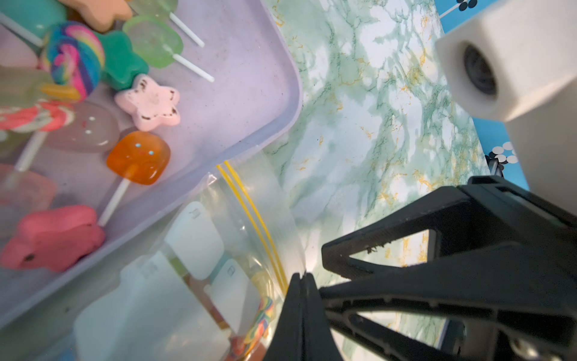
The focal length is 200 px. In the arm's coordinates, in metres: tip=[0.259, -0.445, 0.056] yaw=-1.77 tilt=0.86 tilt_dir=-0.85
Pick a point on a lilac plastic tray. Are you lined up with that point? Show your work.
Lilac plastic tray: pixel (237, 112)
Where the gripper would land, going straight down: (263, 266)
Error right in the image ≈ -0.022 m
Error up in the image ≈ 0.088 m
Image right, in the arm's axes = (cos(yaw), sin(yaw)) = (cos(-1.77), sin(-1.77)) = (-0.198, -0.980)
Image up, in the arm's axes = (-sin(yaw), cos(yaw)) = (0.980, -0.198)
Move = error right × image right + error up × image up = -0.022 × (-0.198, -0.980) + 0.088 × (0.980, -0.198) = (0.091, 0.004) m
Target = tip + move = (0.259, -0.445) + (0.091, 0.004) = (0.350, -0.441) m
Distance to move = √(0.091² + 0.004²) = 0.091 m
Lined up (within 0.02 m)? 0.091 ≥ 0.02, so no
